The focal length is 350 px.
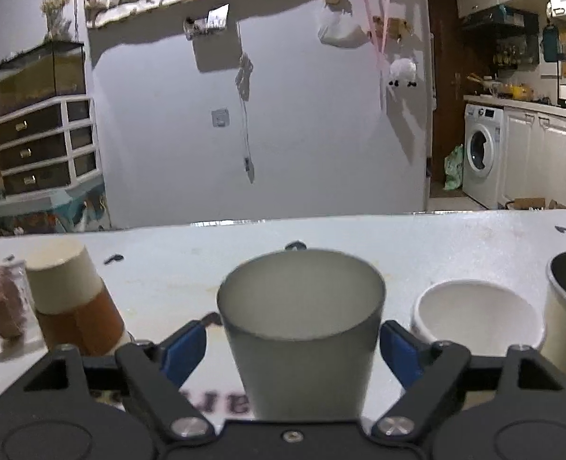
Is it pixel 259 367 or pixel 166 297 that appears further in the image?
pixel 166 297

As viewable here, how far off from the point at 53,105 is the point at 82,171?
9.75 inches

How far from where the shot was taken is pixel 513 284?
307 millimetres

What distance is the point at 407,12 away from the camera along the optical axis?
2.817ft

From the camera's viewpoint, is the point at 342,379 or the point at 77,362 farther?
the point at 342,379

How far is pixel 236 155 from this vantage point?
3.555 feet

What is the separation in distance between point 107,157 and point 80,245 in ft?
3.344

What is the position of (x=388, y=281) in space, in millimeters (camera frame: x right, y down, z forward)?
(107, 52, 345)

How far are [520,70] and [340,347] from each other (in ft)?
10.492

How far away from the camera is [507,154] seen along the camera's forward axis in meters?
2.043

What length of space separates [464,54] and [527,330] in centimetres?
333.1

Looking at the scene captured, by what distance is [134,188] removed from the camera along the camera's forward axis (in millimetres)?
1137

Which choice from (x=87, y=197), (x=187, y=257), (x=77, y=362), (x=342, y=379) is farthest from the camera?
(x=87, y=197)

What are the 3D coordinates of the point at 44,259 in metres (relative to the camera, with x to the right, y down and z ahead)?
(-0.176, 0.020, 0.215)

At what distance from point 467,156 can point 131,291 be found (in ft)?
9.633

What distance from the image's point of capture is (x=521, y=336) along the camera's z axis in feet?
0.387

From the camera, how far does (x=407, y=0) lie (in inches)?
33.20

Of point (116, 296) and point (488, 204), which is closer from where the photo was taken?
point (116, 296)

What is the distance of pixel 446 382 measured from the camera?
0.067 metres

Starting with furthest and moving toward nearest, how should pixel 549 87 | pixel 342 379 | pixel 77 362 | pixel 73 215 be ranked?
pixel 549 87
pixel 73 215
pixel 342 379
pixel 77 362

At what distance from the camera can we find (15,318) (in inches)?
10.39

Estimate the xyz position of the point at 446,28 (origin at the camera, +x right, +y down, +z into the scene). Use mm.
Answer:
(1439, -1812, 2515)

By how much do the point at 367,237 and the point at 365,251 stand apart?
0.127 feet
